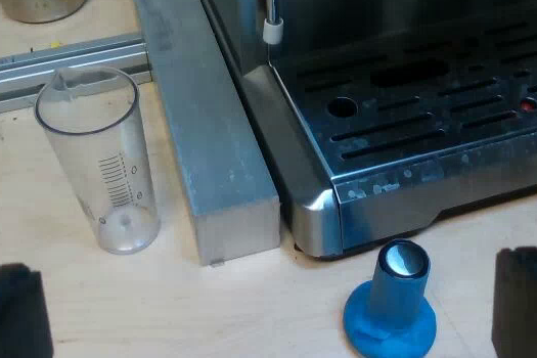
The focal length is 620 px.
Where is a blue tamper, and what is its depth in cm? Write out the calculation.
Position in the image: (389, 318)
Edge pixels: (346, 302), (428, 302)
Size in the image = 428 - 346 = 82 px
Physical size ≈ 4.4 cm
Depth = focal length × physical size / size in the image = 620 × 4.4 / 82 = 33.3 cm
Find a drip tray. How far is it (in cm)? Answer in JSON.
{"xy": [446, 116], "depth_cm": 38.8}
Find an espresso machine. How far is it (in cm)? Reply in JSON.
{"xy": [396, 39], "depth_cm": 44.1}
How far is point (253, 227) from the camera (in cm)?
36.9
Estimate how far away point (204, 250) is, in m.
0.373
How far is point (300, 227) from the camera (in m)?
0.361
